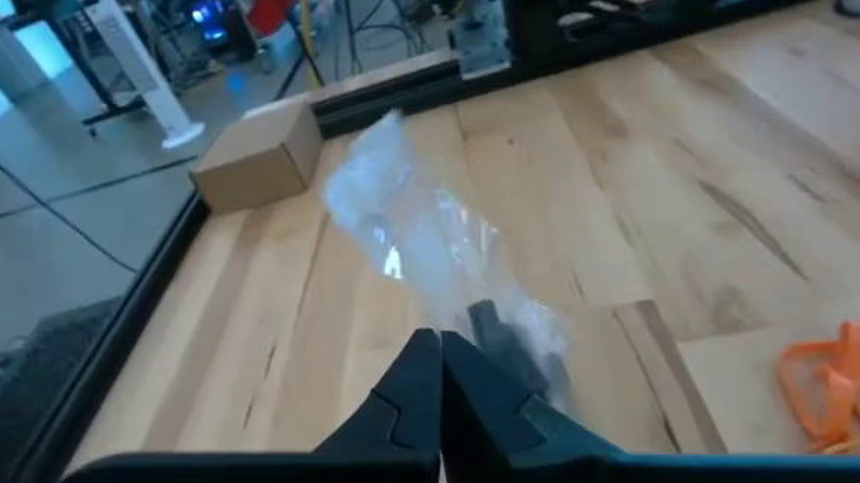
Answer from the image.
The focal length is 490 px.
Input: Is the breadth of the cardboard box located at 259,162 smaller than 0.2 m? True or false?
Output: true
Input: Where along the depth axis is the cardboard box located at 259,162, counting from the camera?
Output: 45.6 cm
